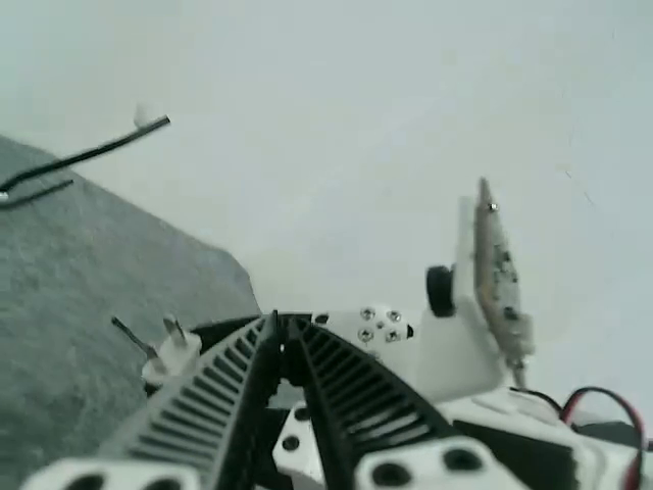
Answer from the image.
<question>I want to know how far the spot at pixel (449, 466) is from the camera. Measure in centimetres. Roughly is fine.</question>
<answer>7 cm</answer>
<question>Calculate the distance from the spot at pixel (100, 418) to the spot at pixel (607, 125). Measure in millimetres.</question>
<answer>709 mm</answer>
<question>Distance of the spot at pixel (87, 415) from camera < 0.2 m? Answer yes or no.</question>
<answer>no</answer>
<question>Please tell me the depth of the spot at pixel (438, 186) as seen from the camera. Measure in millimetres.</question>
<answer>723 mm</answer>
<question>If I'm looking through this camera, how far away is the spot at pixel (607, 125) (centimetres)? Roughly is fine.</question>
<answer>65 cm</answer>
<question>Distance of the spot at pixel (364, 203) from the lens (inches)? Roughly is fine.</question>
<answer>30 in</answer>
